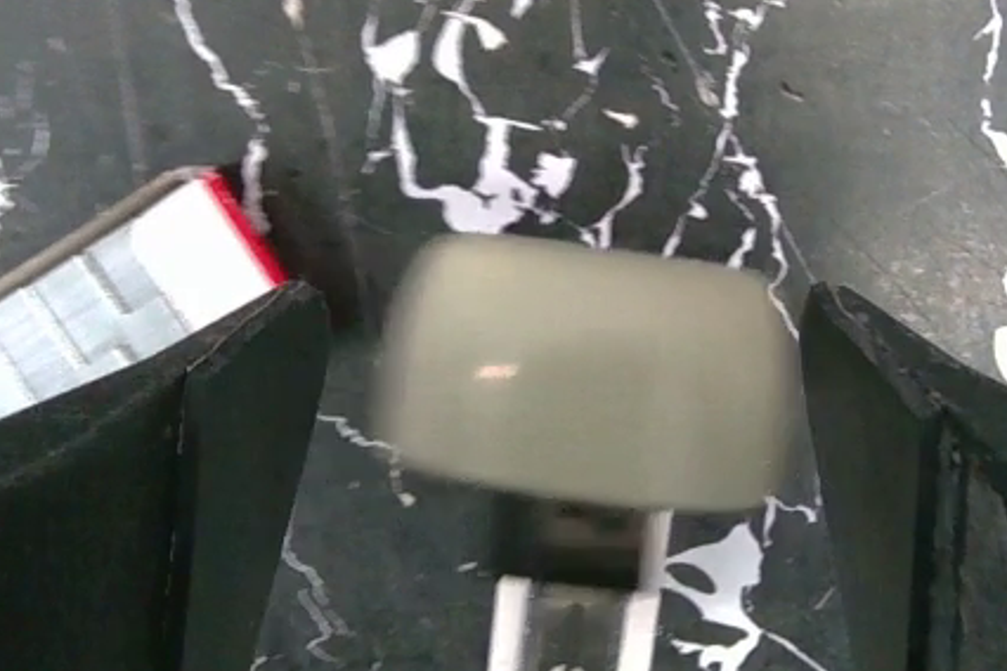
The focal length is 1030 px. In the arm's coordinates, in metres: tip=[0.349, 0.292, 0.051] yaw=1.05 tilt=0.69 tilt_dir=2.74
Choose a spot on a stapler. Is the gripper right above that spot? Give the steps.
Stapler: at (585, 383)
Going straight down, the gripper lands at: (557, 308)
Gap right in the image: about 0.004 m
Gap up in the image: about -0.008 m
Image right, in the arm's axes = (cos(yaw), sin(yaw)) = (cos(1.05), sin(1.05)) = (0.498, 0.867)
Image up, in the arm's axes = (-sin(yaw), cos(yaw)) = (-0.867, 0.498)
Move = gap right * image right + gap up * image up = 0.004 * (0.498, 0.867) + (-0.008) * (-0.867, 0.498) = (0.009, -0.001) m
New position = tip + move = (0.349, 0.292) + (0.009, -0.001) = (0.358, 0.291) m
Length of the move = sqrt(0.009^2 + (-0.001)^2) = 0.009 m
Lined up (within 0.02 m)? 0.009 < 0.02, so yes
